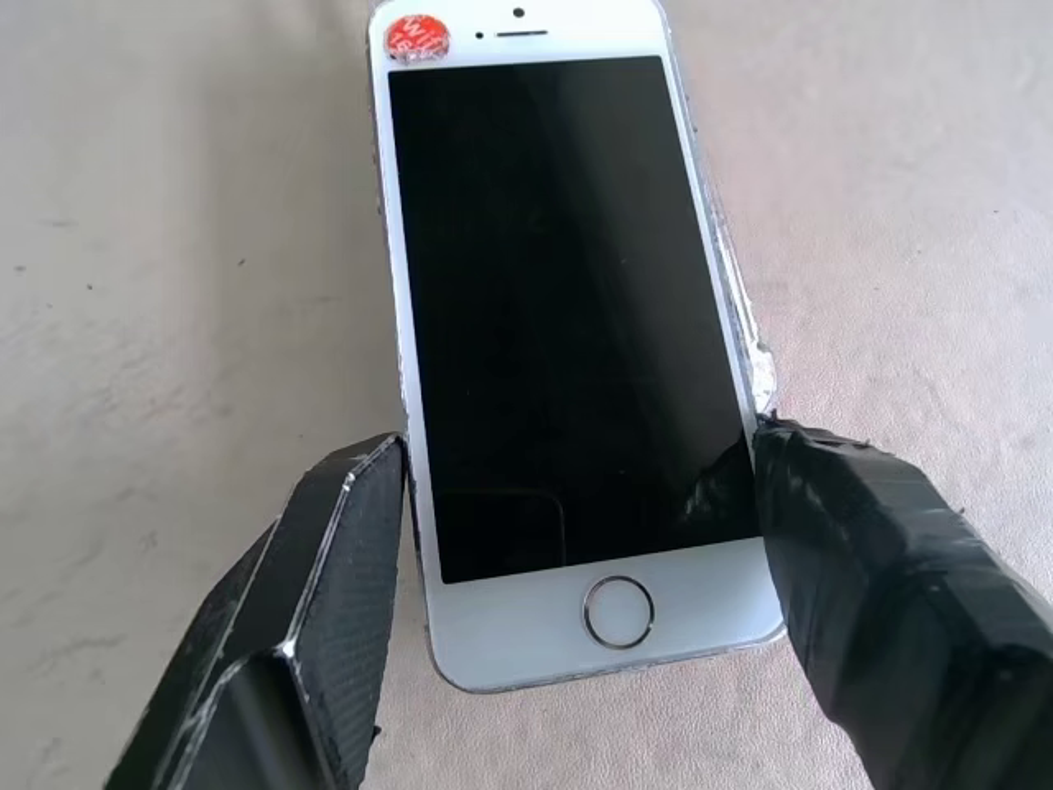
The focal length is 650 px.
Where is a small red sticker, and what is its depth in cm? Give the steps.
Location: (415, 33)
Endpoints: (385, 37), (448, 37)
Size in the image = 448 - 385 = 63 px
Actual size ~ 1.1 cm
Depth = focal length * actual size / size in the image = 650 * 1.1 / 63 = 11.3 cm
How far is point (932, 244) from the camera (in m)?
0.129
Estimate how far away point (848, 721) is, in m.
0.071
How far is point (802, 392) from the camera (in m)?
0.117
